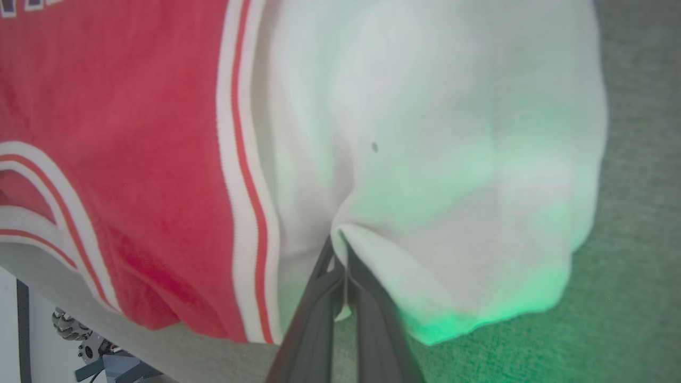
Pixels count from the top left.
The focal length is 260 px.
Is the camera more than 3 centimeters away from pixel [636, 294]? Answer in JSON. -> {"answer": true}
